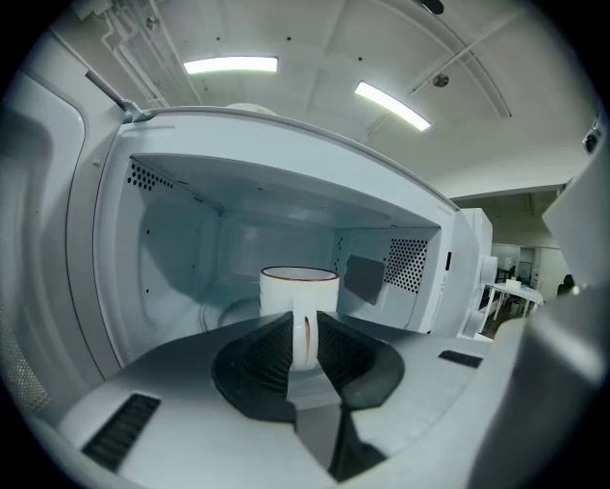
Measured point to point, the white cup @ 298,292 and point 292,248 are 24.5 centimetres apart.
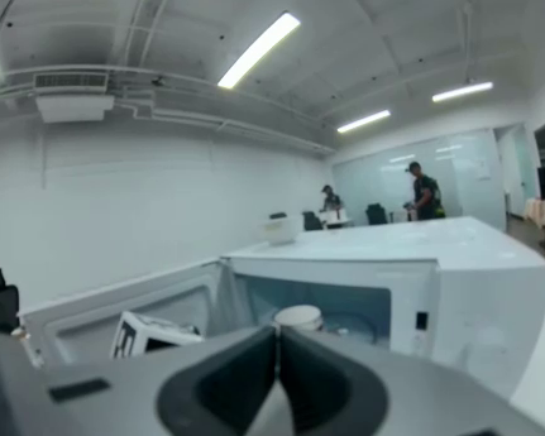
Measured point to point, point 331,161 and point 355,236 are 593.5 centimetres apart.
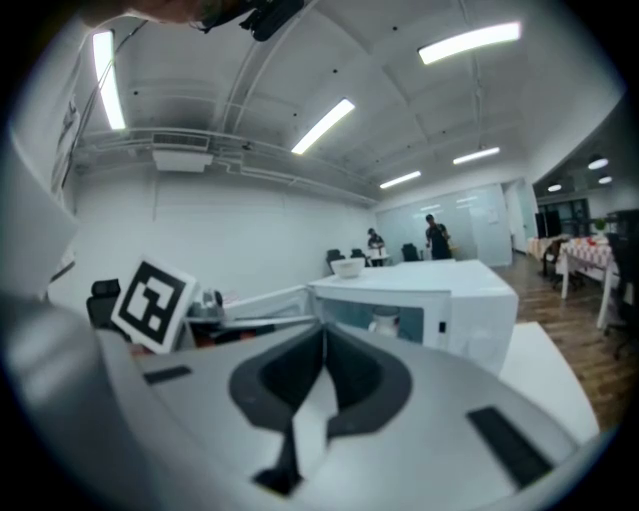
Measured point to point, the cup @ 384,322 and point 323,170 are 434.9 centimetres apart.
